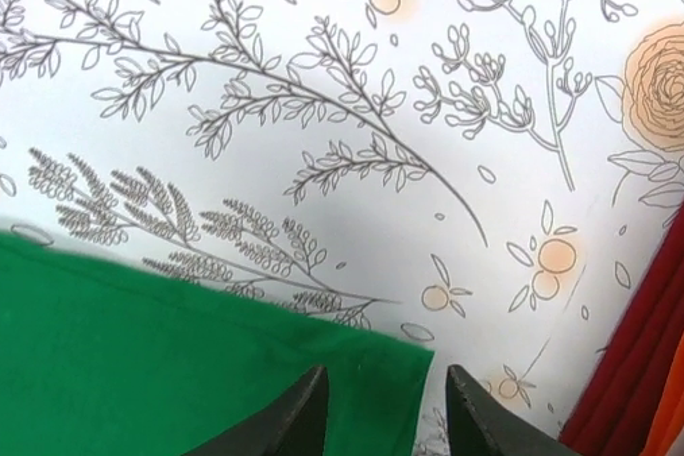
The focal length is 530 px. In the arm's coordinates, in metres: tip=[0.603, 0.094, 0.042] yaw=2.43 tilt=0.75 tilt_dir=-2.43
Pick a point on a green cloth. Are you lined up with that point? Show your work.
Green cloth: at (100, 368)
Where the gripper would land, going straight down: (377, 359)
Error right in the picture ≈ -0.084 m
Error up in the picture ≈ -0.001 m
Picture right, in the arm's axes = (cos(yaw), sin(yaw)) = (cos(2.43), sin(2.43)) = (-0.757, 0.653)
Picture up, in the arm's axes = (-sin(yaw), cos(yaw)) = (-0.653, -0.757)
Move = error right × picture right + error up × picture up = -0.084 × (-0.757, 0.653) + (-0.001) × (-0.653, -0.757) = (0.064, -0.054) m
Target = tip + move = (0.603, 0.094) + (0.064, -0.054) = (0.667, 0.040) m
Distance to move = √(0.064² + (-0.054)²) = 0.084 m
Lined up (within 0.02 m)? 0.084 ≥ 0.02, so no
